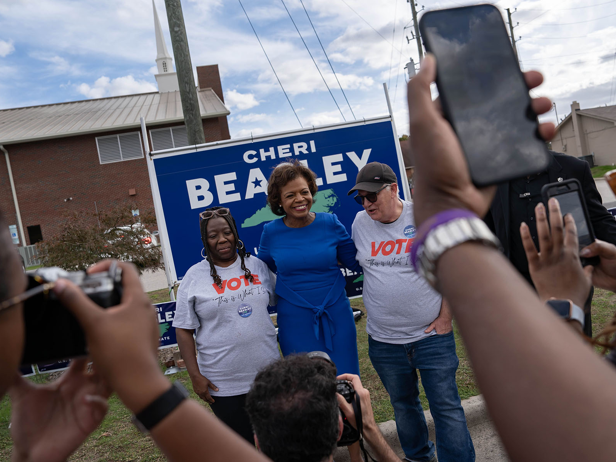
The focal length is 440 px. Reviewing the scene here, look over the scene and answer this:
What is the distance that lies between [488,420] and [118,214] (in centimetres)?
631

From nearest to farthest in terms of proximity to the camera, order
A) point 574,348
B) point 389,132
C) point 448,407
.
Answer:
point 574,348 < point 448,407 < point 389,132

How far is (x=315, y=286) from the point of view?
3.30 m

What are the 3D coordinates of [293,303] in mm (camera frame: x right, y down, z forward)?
(-103, 537, 3267)

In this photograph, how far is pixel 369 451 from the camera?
350cm

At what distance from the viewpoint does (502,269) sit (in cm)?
62

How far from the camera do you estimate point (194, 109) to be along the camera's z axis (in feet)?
20.8

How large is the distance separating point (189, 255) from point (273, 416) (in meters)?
3.59

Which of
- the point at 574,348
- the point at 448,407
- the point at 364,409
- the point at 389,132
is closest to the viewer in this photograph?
the point at 574,348

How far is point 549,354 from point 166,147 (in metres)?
24.9

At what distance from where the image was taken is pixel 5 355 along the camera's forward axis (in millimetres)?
746

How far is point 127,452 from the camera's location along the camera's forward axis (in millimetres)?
4028

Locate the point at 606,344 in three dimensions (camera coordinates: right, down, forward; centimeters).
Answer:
(55, 21, 81)

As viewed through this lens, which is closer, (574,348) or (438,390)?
(574,348)

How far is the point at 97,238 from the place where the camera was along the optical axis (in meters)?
6.86

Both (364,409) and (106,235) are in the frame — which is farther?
(106,235)

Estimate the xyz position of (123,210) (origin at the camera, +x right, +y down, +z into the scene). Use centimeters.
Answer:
(-314, -36, 756)

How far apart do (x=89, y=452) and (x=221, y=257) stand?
7.99ft

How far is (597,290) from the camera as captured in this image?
666 cm

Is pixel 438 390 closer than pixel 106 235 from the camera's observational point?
Yes

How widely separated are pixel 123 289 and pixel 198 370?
2.53 meters

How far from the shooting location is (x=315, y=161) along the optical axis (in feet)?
17.1

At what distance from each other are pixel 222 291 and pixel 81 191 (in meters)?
26.0
